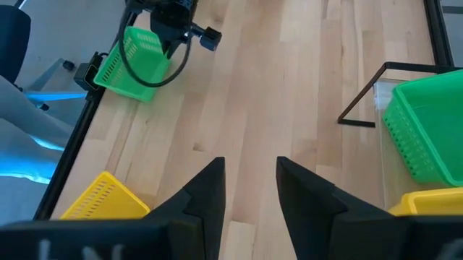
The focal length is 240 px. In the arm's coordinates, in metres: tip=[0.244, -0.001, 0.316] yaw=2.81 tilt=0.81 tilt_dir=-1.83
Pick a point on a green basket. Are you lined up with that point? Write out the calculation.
Green basket: pixel (423, 114)
Spot straight below the gripper: (250, 222)
Gap right in the picture ~ 0.216 m
Gap up in the picture ~ 0.112 m
Picture right, in the arm's axes = (cos(yaw), sin(yaw)) = (cos(2.81), sin(2.81)) = (-0.946, 0.326)
Picture up, in the arm's axes = (-sin(yaw), cos(yaw)) = (-0.326, -0.946)
Move = gap right * picture right + gap up * picture up = 0.216 * (-0.946, 0.326) + 0.112 * (-0.326, -0.946) = (-0.241, -0.036) m
Target = tip + move = (0.244, -0.001) + (-0.241, -0.036) = (0.003, -0.037) m
Length of the move = sqrt((-0.241)**2 + (-0.036)**2) = 0.244 m
Lined up (within 0.02 m)? 0.244 >= 0.02, so no
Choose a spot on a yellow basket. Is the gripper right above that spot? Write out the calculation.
Yellow basket: pixel (106, 201)
Spot straight below the gripper: (250, 222)
Gap right in the picture ~ -0.261 m
Gap up in the picture ~ 0.033 m
Picture right, in the arm's axes = (cos(yaw), sin(yaw)) = (cos(2.81), sin(2.81)) = (-0.946, 0.326)
Picture up, in the arm's axes = (-sin(yaw), cos(yaw)) = (-0.326, -0.946)
Move = gap right * picture right + gap up * picture up = -0.261 * (-0.946, 0.326) + 0.033 * (-0.326, -0.946) = (0.236, -0.116) m
Target = tip + move = (0.244, -0.001) + (0.236, -0.116) = (0.480, -0.117) m
Length of the move = sqrt(0.236**2 + (-0.116)**2) = 0.263 m
Lined up (within 0.02 m)? 0.263 >= 0.02, so no
